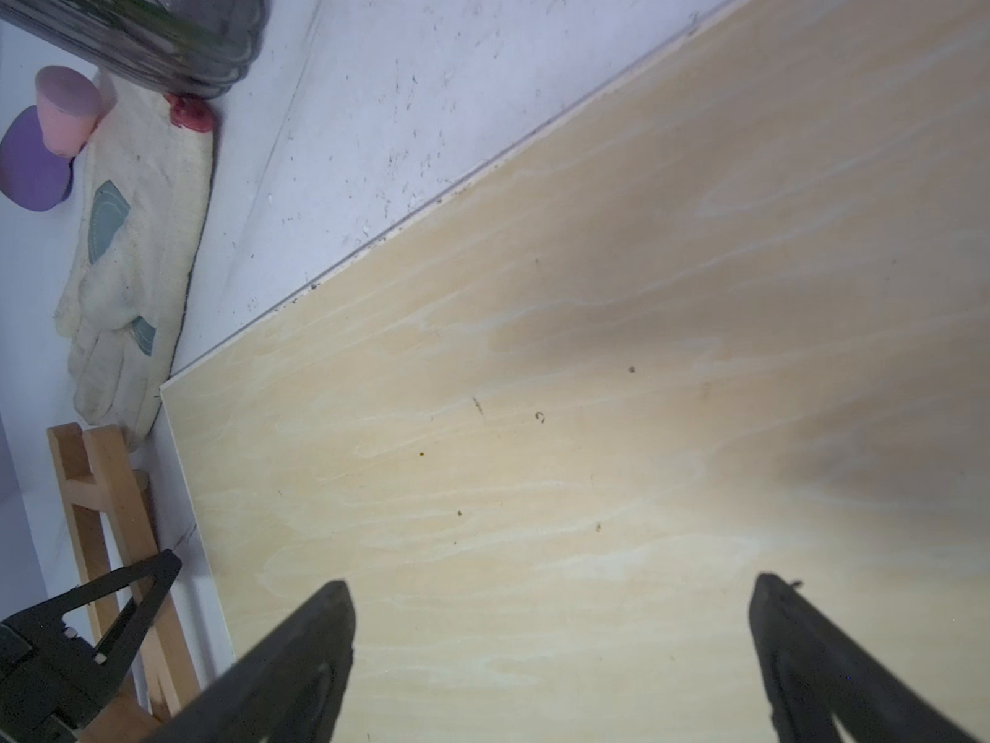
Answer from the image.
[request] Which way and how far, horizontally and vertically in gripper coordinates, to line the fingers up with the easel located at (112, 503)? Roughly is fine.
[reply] left 297 mm, then down 118 mm
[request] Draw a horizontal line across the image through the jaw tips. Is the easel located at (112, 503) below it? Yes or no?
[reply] no
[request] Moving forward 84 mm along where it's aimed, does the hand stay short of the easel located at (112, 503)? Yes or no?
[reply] yes
